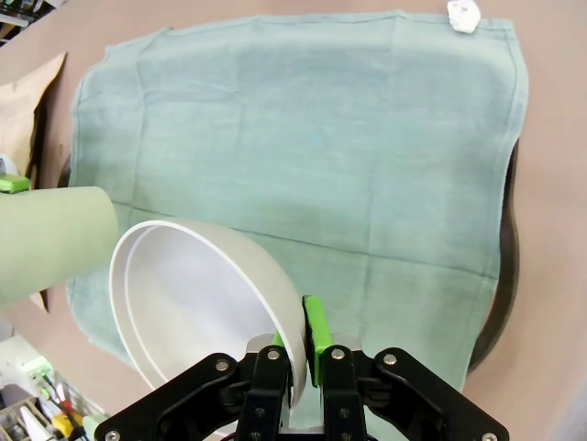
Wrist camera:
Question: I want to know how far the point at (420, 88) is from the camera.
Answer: About 18.9 centimetres

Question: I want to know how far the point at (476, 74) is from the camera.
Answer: About 17.0 centimetres

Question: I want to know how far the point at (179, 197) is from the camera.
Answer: About 26.9 centimetres

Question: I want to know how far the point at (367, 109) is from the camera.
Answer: About 21.0 centimetres

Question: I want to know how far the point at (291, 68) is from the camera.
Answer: About 21.5 centimetres

